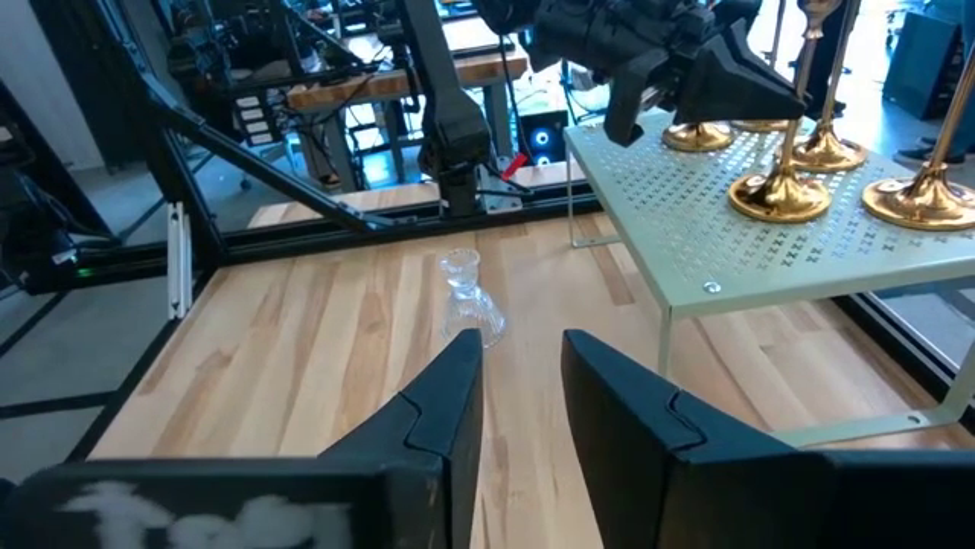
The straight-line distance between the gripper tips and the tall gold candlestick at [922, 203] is 0.350 m.
